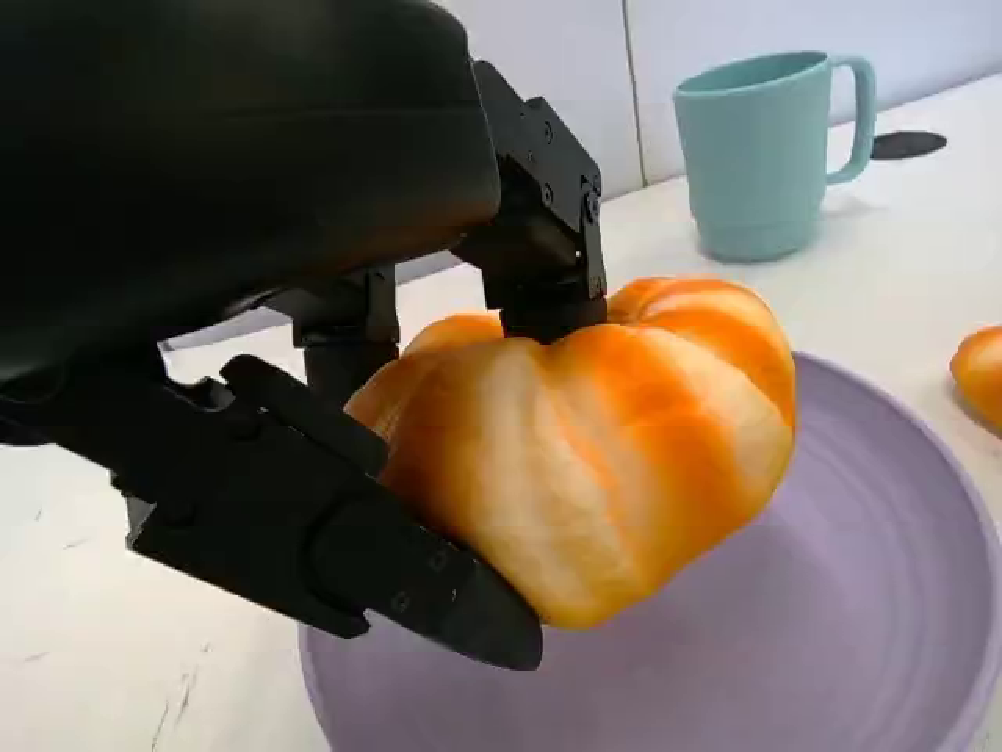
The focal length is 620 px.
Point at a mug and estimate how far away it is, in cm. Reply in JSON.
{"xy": [753, 116], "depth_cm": 29.8}
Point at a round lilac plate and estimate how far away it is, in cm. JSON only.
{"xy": [836, 630], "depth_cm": 16.8}
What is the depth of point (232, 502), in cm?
7.9
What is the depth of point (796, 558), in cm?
19.0
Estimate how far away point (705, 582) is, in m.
0.191
